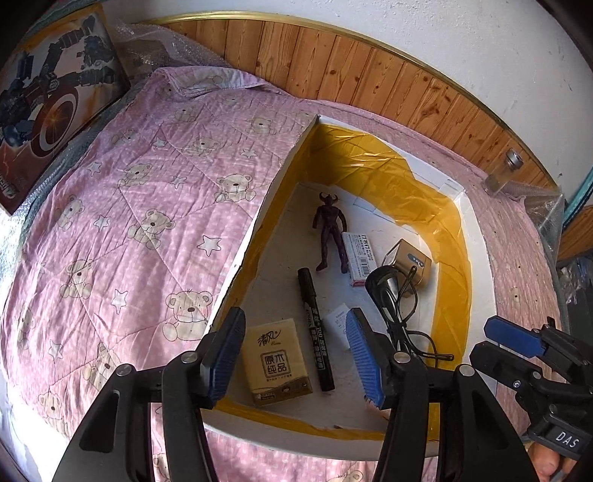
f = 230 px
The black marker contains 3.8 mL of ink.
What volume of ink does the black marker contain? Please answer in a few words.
3.8 mL
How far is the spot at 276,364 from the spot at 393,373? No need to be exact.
That's roughly 5 inches.
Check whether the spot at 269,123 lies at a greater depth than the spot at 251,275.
Yes.
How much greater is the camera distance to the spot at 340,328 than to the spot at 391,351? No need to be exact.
Looks like 5 inches.
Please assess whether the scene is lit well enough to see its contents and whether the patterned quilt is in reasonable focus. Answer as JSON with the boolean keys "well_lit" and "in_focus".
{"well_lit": true, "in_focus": true}
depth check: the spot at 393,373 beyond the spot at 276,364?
No.
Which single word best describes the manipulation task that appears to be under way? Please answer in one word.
Picking
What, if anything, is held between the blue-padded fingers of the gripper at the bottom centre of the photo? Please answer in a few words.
Nothing; the fingers are open
